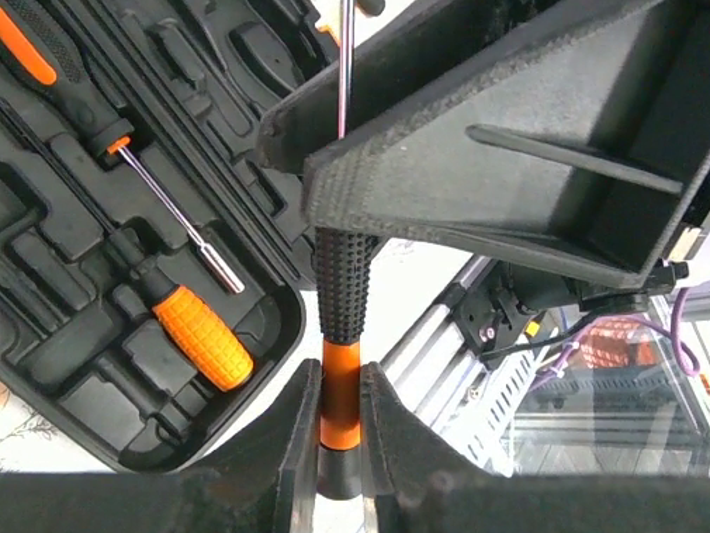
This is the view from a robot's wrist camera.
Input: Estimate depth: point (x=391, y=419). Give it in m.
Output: 0.10m
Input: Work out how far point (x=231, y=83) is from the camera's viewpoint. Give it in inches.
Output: 14in
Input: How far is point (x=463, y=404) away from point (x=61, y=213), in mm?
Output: 333mm
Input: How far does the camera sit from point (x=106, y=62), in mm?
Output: 287mm
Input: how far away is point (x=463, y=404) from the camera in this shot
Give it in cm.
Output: 45cm
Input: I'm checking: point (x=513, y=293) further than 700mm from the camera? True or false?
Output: False
